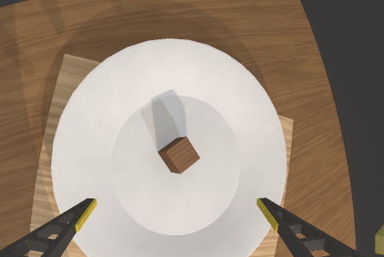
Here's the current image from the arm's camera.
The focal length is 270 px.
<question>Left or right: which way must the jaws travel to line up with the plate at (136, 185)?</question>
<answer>left</answer>
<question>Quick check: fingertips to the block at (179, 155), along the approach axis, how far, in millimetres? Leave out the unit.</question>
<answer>61</answer>
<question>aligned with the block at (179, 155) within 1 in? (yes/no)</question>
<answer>yes</answer>
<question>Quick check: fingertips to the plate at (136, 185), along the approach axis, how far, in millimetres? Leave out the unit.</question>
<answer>64</answer>
